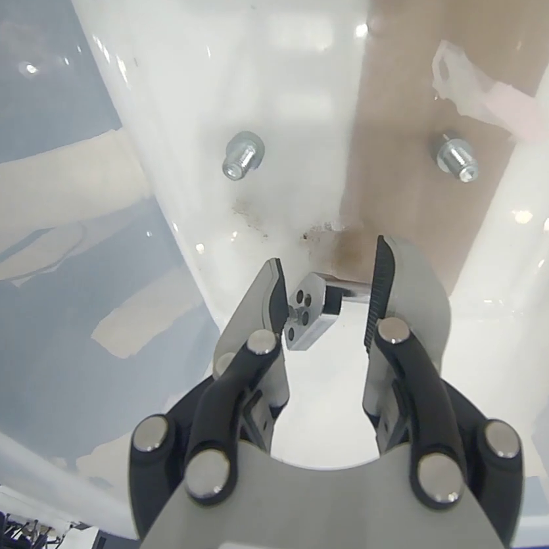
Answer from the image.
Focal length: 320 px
the small metal fitting located at (x=244, y=152) camera range:
4.3 inches
the small metal fitting located at (x=244, y=152) - width:
0.7 inches
